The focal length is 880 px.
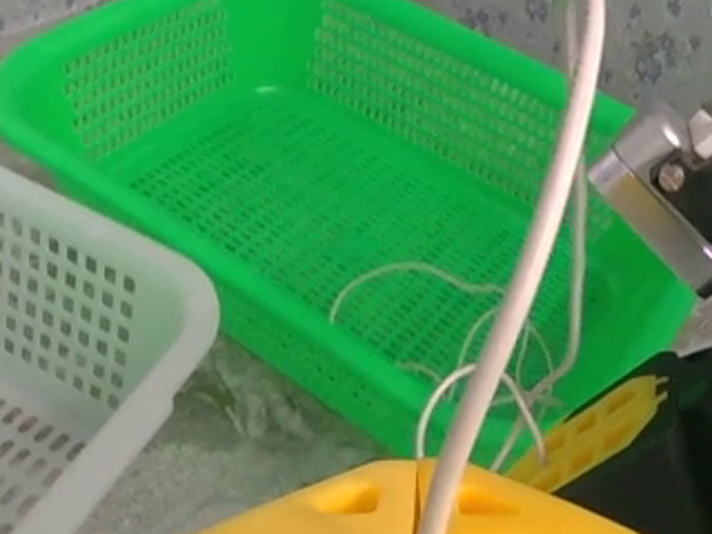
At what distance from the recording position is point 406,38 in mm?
572

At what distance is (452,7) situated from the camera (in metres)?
0.822

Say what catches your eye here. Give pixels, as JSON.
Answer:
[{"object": "white cable", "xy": [537, 248]}]

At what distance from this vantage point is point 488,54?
1.783 feet

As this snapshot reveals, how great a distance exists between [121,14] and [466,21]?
39.4 centimetres

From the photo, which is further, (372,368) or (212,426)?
(212,426)

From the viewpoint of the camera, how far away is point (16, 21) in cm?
68.6

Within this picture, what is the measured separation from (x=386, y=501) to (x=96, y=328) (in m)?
0.349

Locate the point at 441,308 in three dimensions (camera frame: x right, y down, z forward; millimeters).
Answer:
(50, 23, 513)

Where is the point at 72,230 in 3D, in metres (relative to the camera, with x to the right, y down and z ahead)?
(-0.124, -0.017, 0.390)

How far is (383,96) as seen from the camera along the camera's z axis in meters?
0.604

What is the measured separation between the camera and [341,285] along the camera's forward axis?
1.696 ft

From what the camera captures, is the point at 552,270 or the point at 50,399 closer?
the point at 50,399

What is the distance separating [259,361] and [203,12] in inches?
9.56

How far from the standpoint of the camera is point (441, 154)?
1.953 ft

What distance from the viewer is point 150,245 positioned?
1.258ft

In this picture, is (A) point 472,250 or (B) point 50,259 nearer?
(B) point 50,259

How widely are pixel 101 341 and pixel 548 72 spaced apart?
0.304 m
